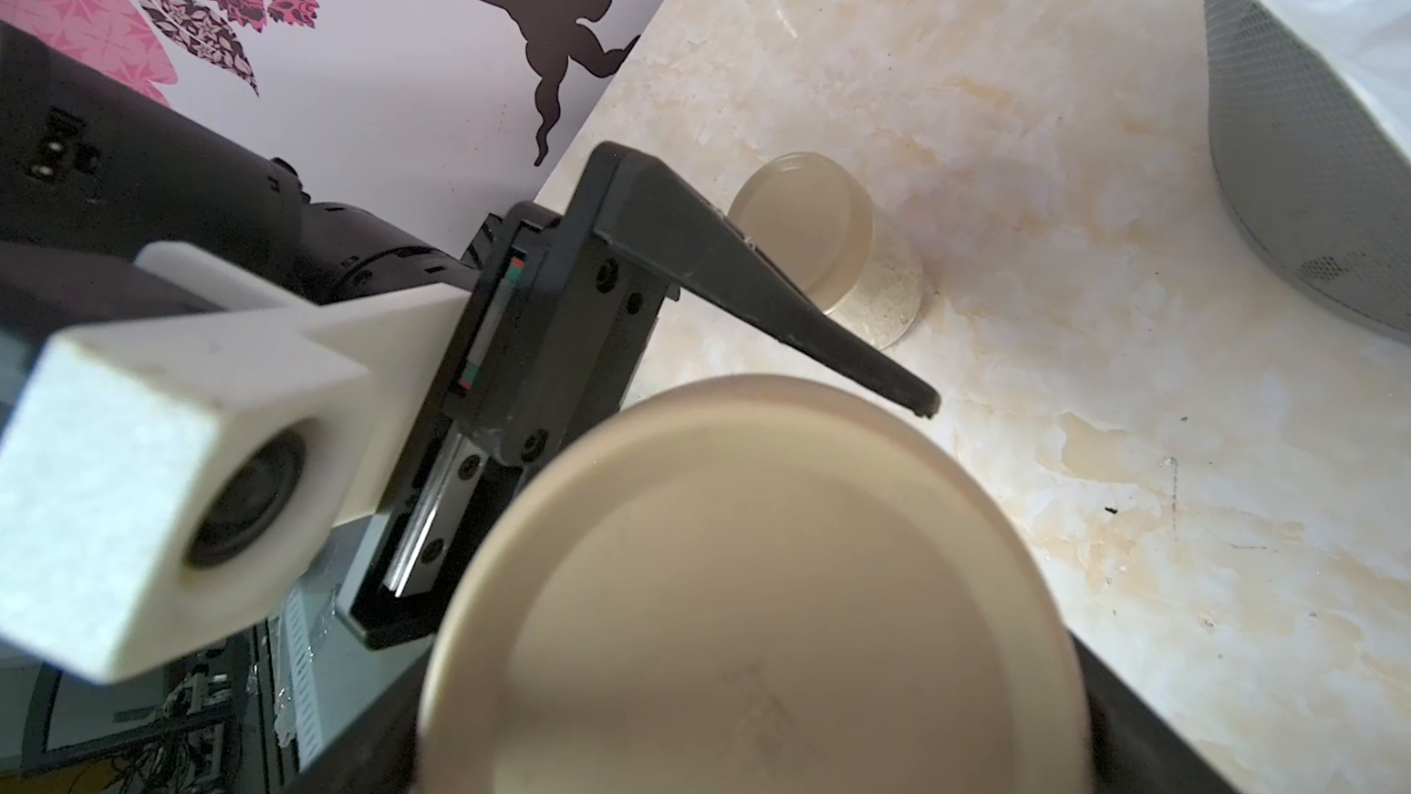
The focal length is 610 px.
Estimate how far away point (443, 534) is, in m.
0.142
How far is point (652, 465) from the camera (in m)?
0.077
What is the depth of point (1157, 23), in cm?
35.4
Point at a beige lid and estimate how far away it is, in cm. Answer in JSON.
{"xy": [754, 673], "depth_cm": 7.6}
